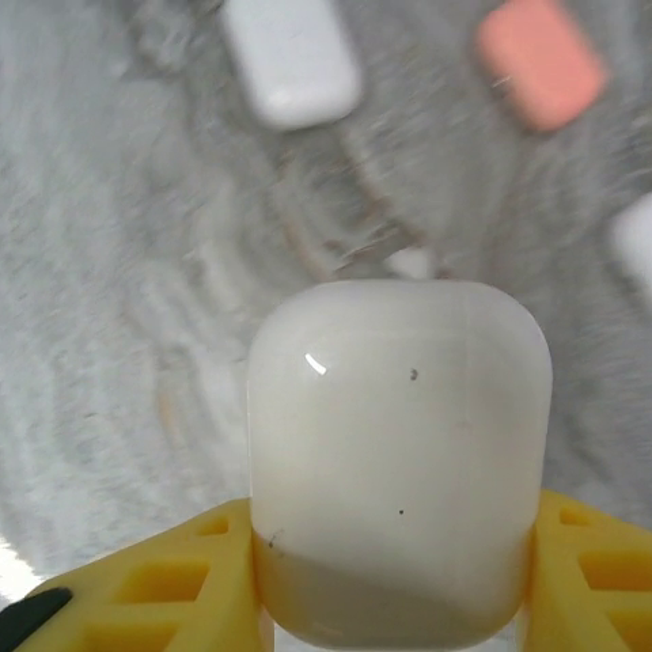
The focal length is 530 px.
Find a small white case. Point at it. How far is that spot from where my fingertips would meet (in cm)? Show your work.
Where the fingertips would meet: pixel (391, 526), depth ≈ 9.4 cm
Small white case: pixel (291, 48), depth ≈ 20.1 cm
Ahead = object depth − fingertip depth = 20.1 − 9.4 = 10.7 cm
Right of the fingertips ≈ -3.7 cm
Down from the fingertips ≈ -14.1 cm
Distance = √(ahead² + right² + down²) = √(10.7² + (-3.7)² + (-14.1)²) = 18.1 cm
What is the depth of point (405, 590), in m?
0.075
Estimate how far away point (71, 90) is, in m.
0.196
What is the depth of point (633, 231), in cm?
23.9
